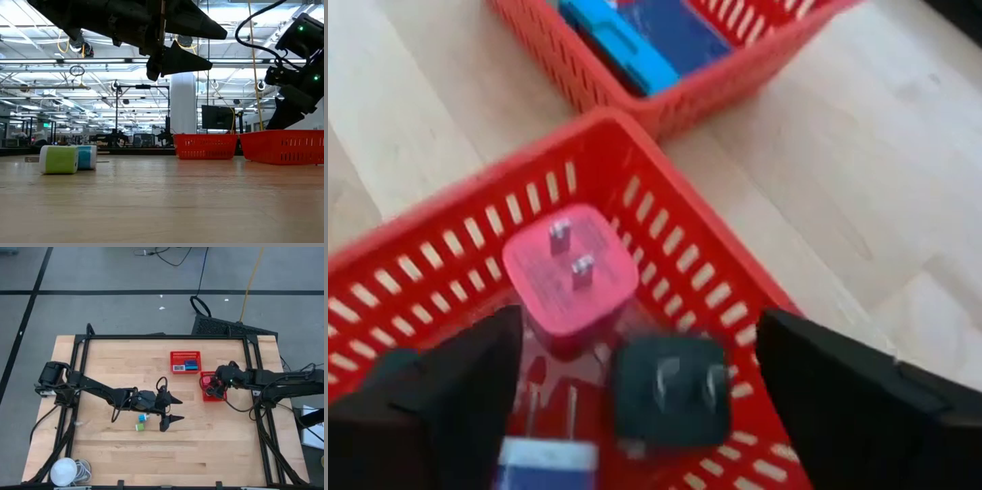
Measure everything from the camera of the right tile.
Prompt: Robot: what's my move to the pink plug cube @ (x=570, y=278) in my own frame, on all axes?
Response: 1.8 centimeters left, then 0.3 centimeters up, then 2.0 centimeters forward

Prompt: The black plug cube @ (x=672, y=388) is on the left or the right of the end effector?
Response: Right

